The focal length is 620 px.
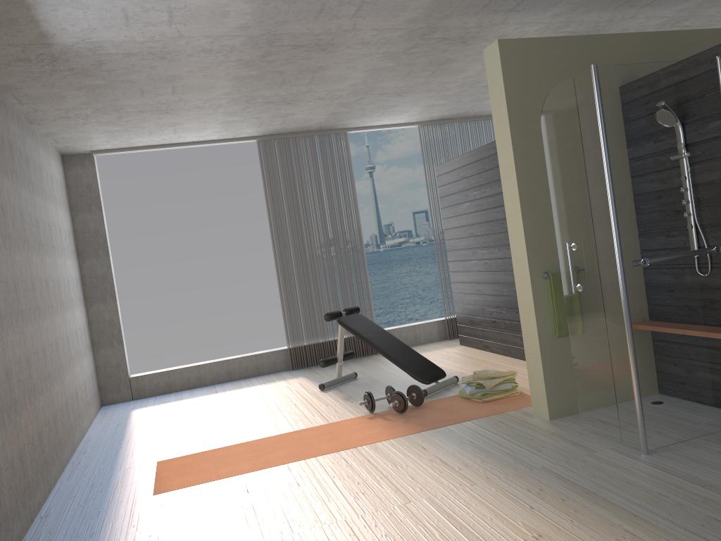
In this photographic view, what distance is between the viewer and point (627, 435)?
3.43 m

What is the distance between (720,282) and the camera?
3.46m

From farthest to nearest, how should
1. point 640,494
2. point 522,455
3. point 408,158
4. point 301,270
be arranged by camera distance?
point 408,158
point 301,270
point 522,455
point 640,494

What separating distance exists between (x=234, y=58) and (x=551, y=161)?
7.59 feet

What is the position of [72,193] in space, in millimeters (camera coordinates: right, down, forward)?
(-3125, -838, 6784)

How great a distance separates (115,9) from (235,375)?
4.69 meters

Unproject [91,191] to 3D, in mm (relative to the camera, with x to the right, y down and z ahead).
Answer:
(-2941, -860, 6837)

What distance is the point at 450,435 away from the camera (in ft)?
13.5

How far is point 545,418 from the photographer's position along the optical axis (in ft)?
13.7

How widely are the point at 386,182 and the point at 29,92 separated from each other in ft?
108

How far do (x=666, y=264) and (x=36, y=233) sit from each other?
14.7ft

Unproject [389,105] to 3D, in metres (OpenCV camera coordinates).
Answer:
(0.31, -1.75, 6.62)

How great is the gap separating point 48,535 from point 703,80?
4.37 meters

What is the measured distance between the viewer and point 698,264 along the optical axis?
3421 mm

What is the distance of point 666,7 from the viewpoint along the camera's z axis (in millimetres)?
4692

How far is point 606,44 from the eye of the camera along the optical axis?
4.27 meters

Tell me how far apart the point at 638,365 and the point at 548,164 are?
4.19 feet

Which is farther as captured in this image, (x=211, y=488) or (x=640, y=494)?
(x=211, y=488)

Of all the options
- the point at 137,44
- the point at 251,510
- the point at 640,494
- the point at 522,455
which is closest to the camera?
the point at 640,494

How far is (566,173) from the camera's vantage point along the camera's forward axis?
3598 mm

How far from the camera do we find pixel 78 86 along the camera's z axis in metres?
4.56

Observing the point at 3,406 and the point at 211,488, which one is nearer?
the point at 3,406

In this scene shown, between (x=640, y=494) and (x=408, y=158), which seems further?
(x=408, y=158)
